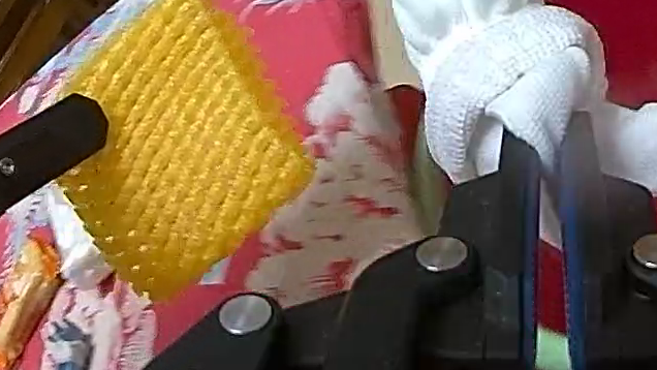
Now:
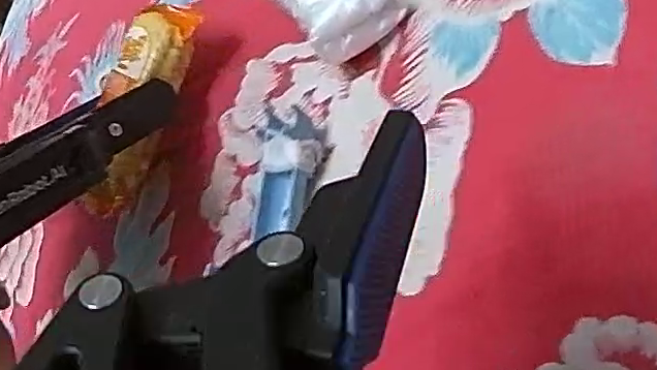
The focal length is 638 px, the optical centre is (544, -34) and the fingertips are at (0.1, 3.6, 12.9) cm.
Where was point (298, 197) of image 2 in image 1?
out of view
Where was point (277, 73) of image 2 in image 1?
[69, 296]
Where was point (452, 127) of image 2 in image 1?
[147, 329]
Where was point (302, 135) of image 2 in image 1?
[71, 338]
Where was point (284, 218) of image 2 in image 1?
out of view
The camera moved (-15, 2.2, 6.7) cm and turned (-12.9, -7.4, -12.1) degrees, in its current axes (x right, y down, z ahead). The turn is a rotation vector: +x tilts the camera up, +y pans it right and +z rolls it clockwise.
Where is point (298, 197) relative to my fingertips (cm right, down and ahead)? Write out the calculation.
Match in image 1: out of view, so can't triangulate
Depth ≈ 19.7 cm
Right of the camera ≈ -8.5 cm
Down from the camera ≈ 7.9 cm
Offset = (right, down, depth) - fingertips = (-8.5, 7.9, 19.7) - (0.1, 3.6, 12.9) = (-8.6, 4.3, 6.8) cm
Would the fingertips close on that exact spot? no
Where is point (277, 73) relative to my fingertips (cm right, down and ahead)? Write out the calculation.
Match in image 1: (69, 296)
Lens distortion: too large to triangulate
Depth ≈ 24.7 cm
Right of the camera ≈ -11.2 cm
Down from the camera ≈ 4.5 cm
Offset = (right, down, depth) - fingertips = (-11.2, 4.5, 24.7) - (0.1, 3.6, 12.9) = (-11.3, 0.9, 11.8) cm
Would the fingertips close on that exact spot? no
